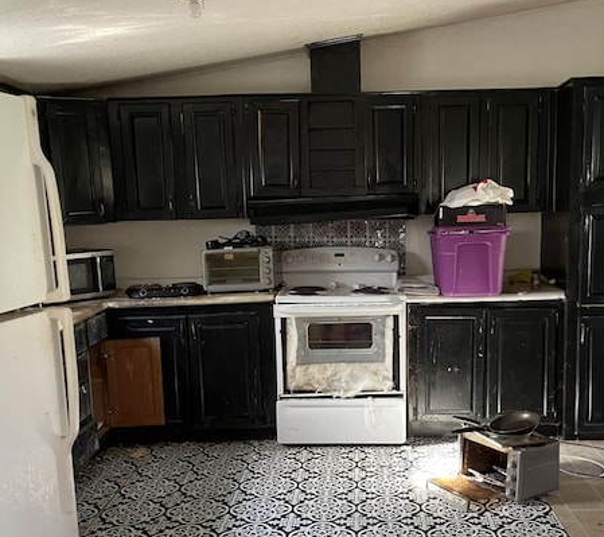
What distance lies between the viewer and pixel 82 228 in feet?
14.3

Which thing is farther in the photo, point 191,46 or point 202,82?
point 202,82

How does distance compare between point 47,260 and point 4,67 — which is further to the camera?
point 4,67

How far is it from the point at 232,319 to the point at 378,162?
52.8 inches

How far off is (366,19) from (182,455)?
9.00 ft

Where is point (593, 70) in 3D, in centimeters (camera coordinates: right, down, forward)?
(186, -126, 426)

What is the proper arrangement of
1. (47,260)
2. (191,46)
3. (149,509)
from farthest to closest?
(191,46)
(149,509)
(47,260)

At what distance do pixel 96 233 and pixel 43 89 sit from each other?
0.99m

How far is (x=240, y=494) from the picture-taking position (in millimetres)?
3095

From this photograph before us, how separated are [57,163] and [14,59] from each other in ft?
2.37

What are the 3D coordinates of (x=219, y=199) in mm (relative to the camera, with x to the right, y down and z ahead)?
(-524, -433, 3997)

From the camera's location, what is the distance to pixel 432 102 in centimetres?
398

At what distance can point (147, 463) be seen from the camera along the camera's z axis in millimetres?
3554

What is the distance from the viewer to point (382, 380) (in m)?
3.78

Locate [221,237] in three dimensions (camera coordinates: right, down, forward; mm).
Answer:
(-564, -213, 4357)

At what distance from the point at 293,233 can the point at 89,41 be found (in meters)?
1.81

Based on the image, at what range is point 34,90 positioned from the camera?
4.02 meters

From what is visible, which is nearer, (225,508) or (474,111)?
(225,508)

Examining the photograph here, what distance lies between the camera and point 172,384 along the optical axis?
3.82 meters

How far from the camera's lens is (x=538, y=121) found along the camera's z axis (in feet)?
13.0

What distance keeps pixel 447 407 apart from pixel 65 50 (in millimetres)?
2920

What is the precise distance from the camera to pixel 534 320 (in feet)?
12.4

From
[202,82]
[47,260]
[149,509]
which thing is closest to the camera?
[47,260]
